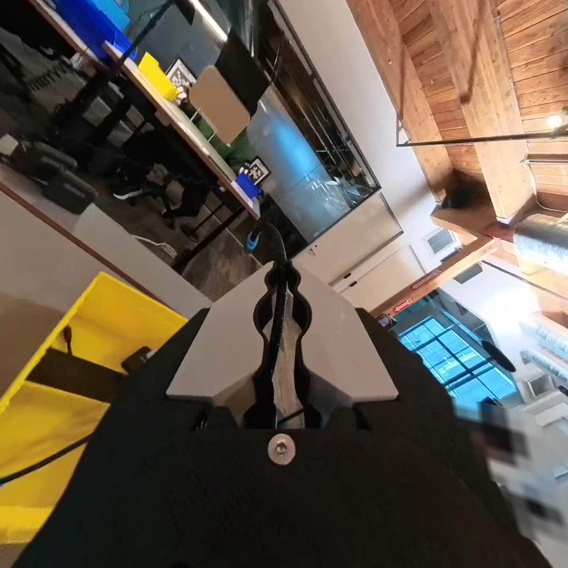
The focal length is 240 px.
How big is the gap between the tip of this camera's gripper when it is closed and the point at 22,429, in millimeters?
383

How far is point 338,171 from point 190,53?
247.0 cm

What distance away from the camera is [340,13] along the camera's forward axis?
2891 millimetres

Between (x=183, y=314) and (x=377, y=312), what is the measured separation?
10.915 feet

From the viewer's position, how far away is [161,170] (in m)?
2.786

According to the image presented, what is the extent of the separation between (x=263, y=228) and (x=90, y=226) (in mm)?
620

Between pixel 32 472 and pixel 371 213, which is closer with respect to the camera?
pixel 32 472

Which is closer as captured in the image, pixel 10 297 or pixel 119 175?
pixel 10 297

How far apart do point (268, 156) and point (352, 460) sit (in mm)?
4077

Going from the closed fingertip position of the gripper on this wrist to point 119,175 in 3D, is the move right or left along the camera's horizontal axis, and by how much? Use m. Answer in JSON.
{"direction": "left", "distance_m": 1.445}

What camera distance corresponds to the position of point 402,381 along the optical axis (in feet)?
0.222

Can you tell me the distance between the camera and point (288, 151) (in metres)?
3.617

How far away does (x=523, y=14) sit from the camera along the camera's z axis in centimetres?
190.1

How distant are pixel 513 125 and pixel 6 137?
12.409 ft

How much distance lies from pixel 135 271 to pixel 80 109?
5.469 feet

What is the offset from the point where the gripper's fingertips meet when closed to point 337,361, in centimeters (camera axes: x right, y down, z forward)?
(1.7, 3.8, -7.9)

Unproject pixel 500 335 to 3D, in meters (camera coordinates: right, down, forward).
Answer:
(3.641, 0.859, 4.009)

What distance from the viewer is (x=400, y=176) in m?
3.882

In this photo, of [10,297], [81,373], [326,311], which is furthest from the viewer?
[10,297]

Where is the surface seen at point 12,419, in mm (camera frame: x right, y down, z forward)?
(-320, 159, 281)

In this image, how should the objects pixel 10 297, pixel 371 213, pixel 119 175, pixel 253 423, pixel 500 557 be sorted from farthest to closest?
1. pixel 371 213
2. pixel 119 175
3. pixel 10 297
4. pixel 253 423
5. pixel 500 557

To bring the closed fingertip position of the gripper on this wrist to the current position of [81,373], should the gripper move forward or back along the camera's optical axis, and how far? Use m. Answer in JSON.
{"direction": "forward", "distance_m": 0.175}

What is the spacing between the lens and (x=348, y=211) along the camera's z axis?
4072 mm

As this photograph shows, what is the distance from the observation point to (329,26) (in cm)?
294.4

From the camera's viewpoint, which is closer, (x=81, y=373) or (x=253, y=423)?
(x=253, y=423)

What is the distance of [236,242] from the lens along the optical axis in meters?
4.002

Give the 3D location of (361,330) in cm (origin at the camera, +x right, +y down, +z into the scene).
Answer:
(2.8, 1.7, 8.5)
